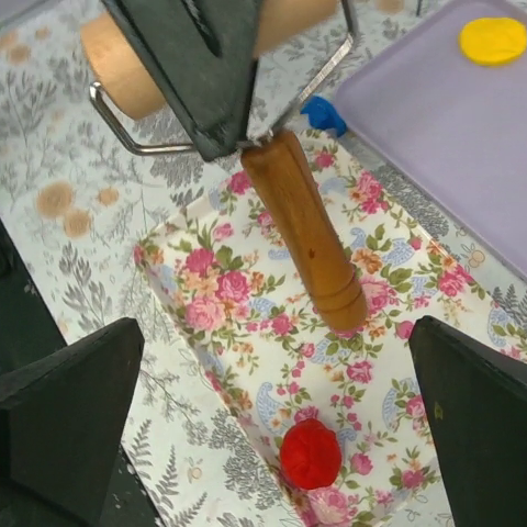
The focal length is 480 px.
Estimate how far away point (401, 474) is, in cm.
34.0
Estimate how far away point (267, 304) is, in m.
0.40
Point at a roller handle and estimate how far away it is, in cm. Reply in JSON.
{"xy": [275, 161], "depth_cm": 20.6}
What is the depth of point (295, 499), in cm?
33.4
